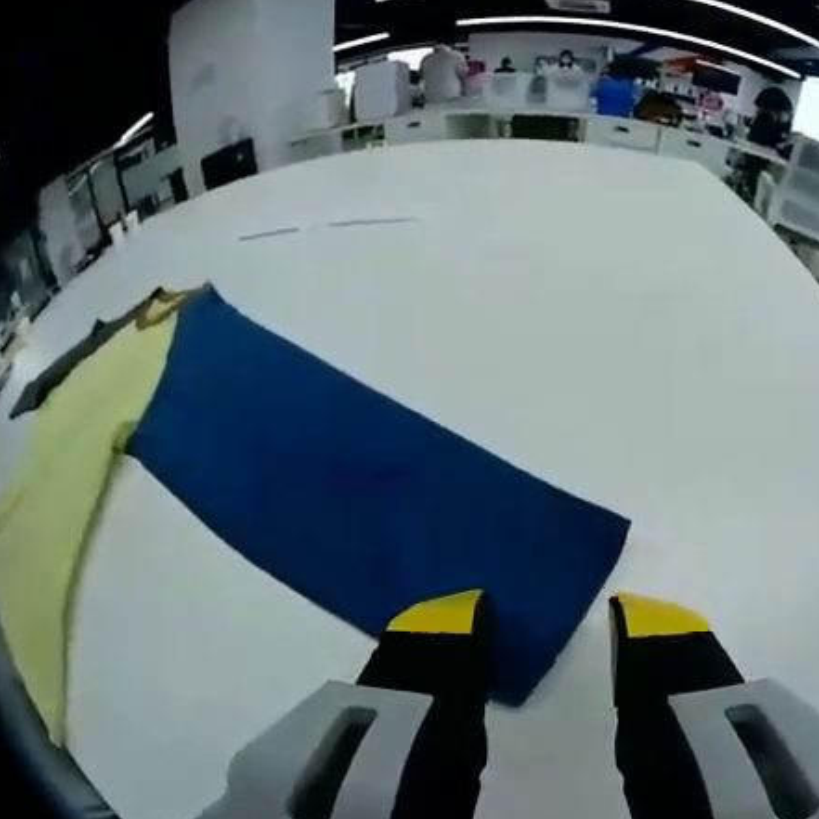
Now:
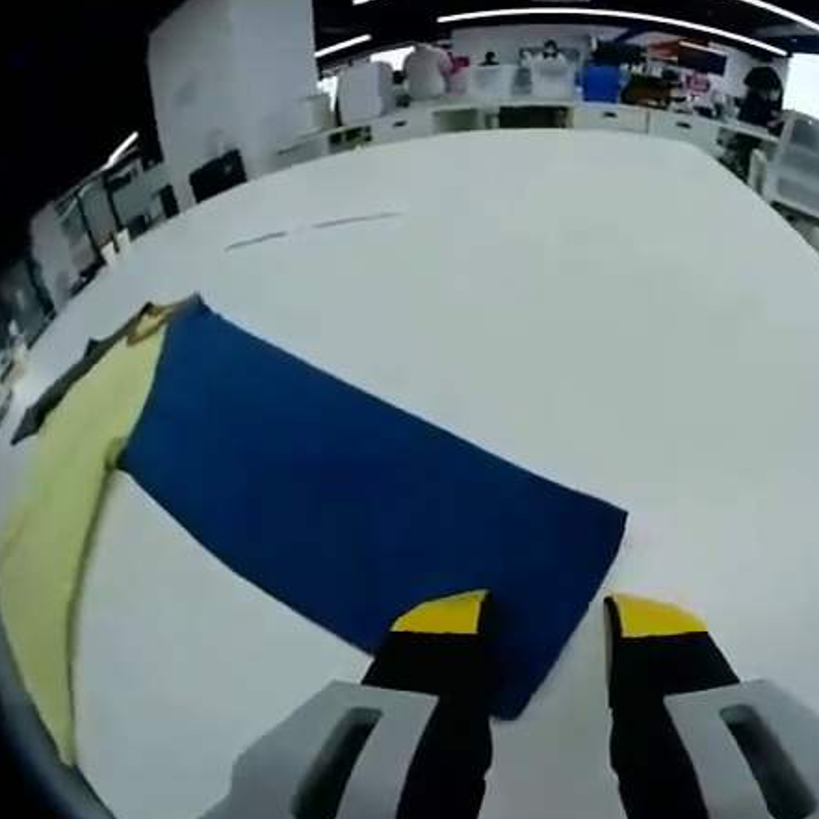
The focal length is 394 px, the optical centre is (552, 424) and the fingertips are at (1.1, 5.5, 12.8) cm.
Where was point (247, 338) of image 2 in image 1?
[259, 330]
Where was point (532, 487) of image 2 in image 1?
[539, 492]
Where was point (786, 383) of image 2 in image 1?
[777, 406]
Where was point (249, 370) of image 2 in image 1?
[260, 361]
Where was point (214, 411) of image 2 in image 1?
[224, 399]
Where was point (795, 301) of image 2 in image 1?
[790, 328]
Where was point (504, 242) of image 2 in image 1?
[514, 255]
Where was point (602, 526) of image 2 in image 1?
[604, 533]
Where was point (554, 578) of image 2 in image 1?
[553, 581]
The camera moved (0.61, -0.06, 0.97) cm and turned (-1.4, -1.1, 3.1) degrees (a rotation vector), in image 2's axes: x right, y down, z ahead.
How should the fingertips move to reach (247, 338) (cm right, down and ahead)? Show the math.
In image 1: (259, 330)
Lens distortion: too large to triangulate
Estimated depth ≈ 21.2 cm
Right of the camera ≈ -21.5 cm
Down from the camera ≈ -6.1 cm
Offset = (right, down, depth) − fingertips = (-21.5, -6.1, 21.2) − (1.1, 5.5, 12.8) = (-22.6, -11.6, 8.4) cm
Is that point where the fingertips would close? no
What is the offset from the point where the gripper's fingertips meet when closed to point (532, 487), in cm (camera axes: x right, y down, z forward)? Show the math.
In image 1: (539, 492)
Lens distortion: small
Without the rotation = (539, 492) rotated by (1.4, 1.1, -3.1) degrees = (550, 483)
Parallax in x = 550 − 532 = 18 px
Pixels from centre = 550 − 552 = -2 px
Depth = (focal length × move right − pixels from centre × move ahead) ÷ parallax = (394 × 0.61 − (-2) × 0.97) ÷ 18 = (240.34 − (-1.94)) ÷ 18 = 242.28 ÷ 18 = 13.5 cm
Right of the camera = (x − centre x) × depth ÷ focal length = (532 − 552) × 13.5 ÷ 394 = -0.7 cm
Down from the camera = (y − centre y) × depth ÷ focal length = (487 − 424) × 13.5 ÷ 394 = 2.2 cm
Offset = (right, down, depth) − fingertips = (-0.7, 2.2, 13.5) − (1.1, 5.5, 12.8) = (-1.8, -3.3, 0.7) cm
Is that point where the fingertips would close? no
